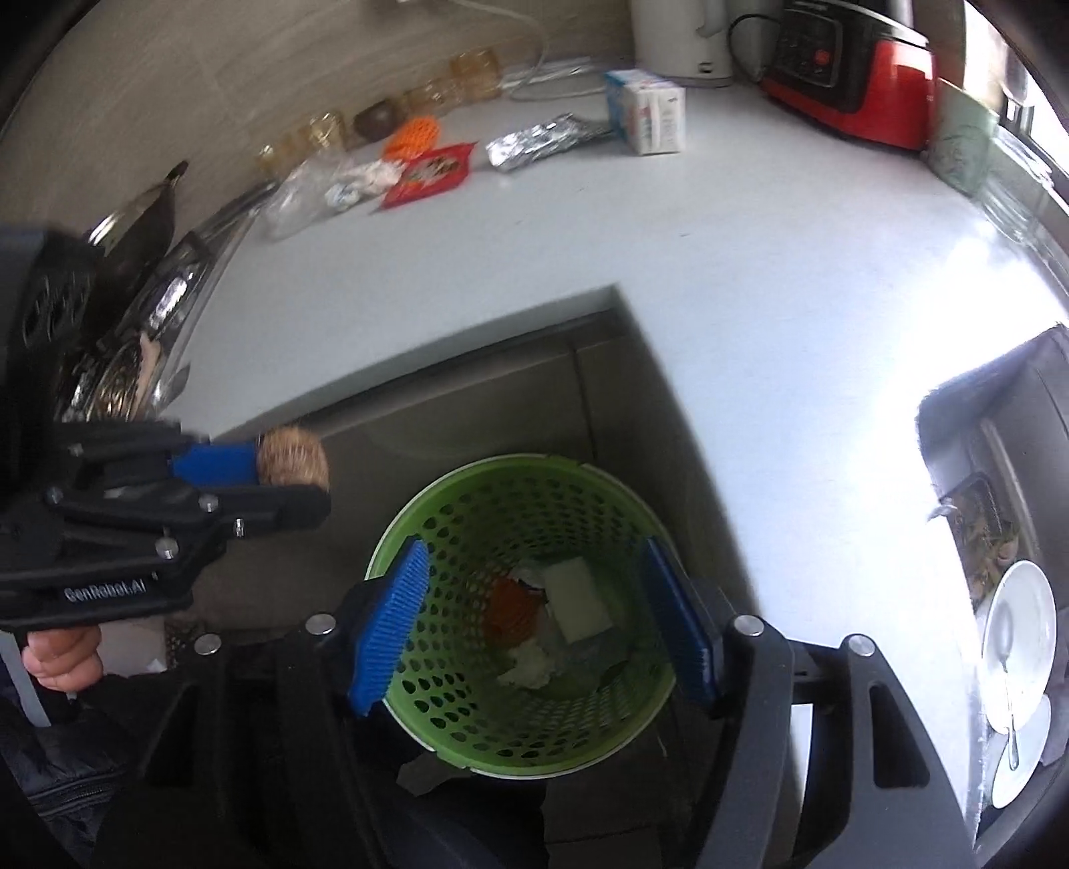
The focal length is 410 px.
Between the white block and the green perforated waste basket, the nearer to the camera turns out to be the green perforated waste basket.
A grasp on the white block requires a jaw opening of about 7 cm.
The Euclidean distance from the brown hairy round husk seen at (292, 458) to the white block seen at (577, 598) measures 43 cm.
